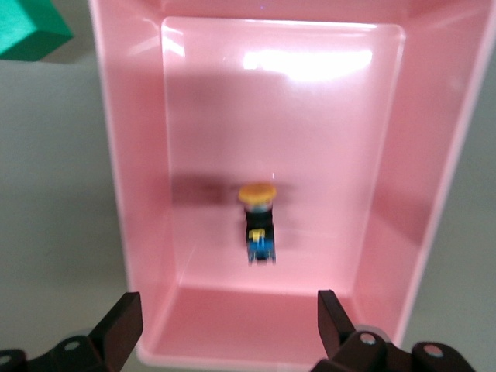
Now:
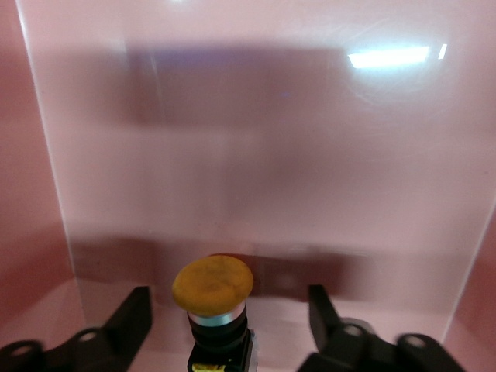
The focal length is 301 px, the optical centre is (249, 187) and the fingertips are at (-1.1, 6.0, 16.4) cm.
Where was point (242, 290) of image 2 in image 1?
[271, 196]
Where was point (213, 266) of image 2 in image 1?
[256, 185]
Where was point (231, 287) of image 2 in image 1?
[266, 192]
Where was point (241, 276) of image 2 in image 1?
[270, 188]
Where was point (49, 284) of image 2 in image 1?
[164, 206]
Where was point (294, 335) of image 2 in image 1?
[293, 228]
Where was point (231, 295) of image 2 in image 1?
[267, 195]
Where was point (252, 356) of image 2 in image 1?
[273, 239]
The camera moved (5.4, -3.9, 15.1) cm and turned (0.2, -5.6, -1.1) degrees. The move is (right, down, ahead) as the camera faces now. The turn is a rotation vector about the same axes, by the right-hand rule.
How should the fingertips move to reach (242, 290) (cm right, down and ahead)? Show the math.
Match in image 1: (271, 196)
Lens distortion: small
Without the rotation = (271, 196) rotated by (-0.2, 5.6, 1.1) degrees = (301, 198)
Shift in y = 198 − 290 = -92 px
Pixels from centre = 198 − 187 = 11 px
Depth = (focal length × move down − pixels from centre × move ahead) ÷ shift = (301 × (-3.9) − 11 × 15.1) ÷ (-92) = (-1173.9 − 166.1) ÷ (-92) = -1340 ÷ (-92) = 14.6 cm
Right of the camera = (x − centre x) × depth ÷ focal length = (242 − 249) × 14.6 ÷ 301 = -0.3 cm
Down from the camera = (y − centre y) × depth ÷ focal length = (290 − 187) × 14.6 ÷ 301 = 5.0 cm
From the fingertips = (right, down, depth) − fingertips = (-0.3, 5.0, 14.6) − (-1.1, 6.0, 16.4) = (0.8, -1.0, -1.8) cm
Would closing now pinch that exact spot? maybe
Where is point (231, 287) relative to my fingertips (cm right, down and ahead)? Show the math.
Match in image 1: (266, 192)
Lens distortion: small
Without the rotation = (266, 192) rotated by (-0.2, 5.6, 1.1) degrees = (296, 194)
Shift in y = 194 − 287 = -93 px
Pixels from centre = 194 − 187 = 7 px
Depth = (focal length × move down − pixels from centre × move ahead) ÷ shift = (301 × (-3.9) − 7 × 15.1) ÷ (-93) = (-1173.9 − 105.7) ÷ (-93) = -1279.6 ÷ (-93) = 13.8 cm
Right of the camera = (x − centre x) × depth ÷ focal length = (231 − 249) × 13.8 ÷ 301 = -0.8 cm
Down from the camera = (y − centre y) × depth ÷ focal length = (287 − 187) × 13.8 ÷ 301 = 4.6 cm
From the fingertips = (right, down, depth) − fingertips = (-0.8, 4.6, 13.8) − (-1.1, 6.0, 16.4) = (0.3, -1.4, -2.6) cm
Would closing now pinch that exact spot? maybe
